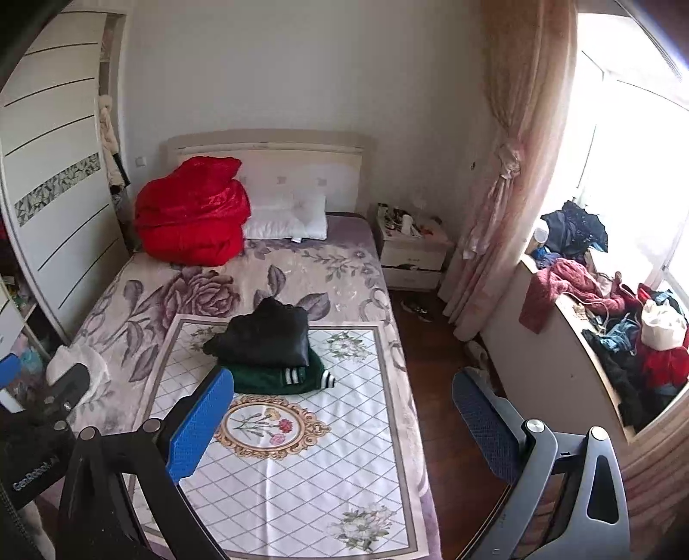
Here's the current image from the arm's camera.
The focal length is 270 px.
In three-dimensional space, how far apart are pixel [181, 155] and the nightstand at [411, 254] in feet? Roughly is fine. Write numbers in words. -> six feet
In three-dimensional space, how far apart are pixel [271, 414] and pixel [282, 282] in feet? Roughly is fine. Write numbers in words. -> two feet
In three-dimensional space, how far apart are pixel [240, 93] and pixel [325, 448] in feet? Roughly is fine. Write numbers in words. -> seven feet
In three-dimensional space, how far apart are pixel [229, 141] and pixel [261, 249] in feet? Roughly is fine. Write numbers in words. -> three feet
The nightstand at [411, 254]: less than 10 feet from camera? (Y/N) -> Y
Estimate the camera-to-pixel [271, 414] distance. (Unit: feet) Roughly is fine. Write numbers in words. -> two feet
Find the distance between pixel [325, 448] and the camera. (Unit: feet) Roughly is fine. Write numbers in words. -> two feet
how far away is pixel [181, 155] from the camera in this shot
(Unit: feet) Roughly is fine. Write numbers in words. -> five feet
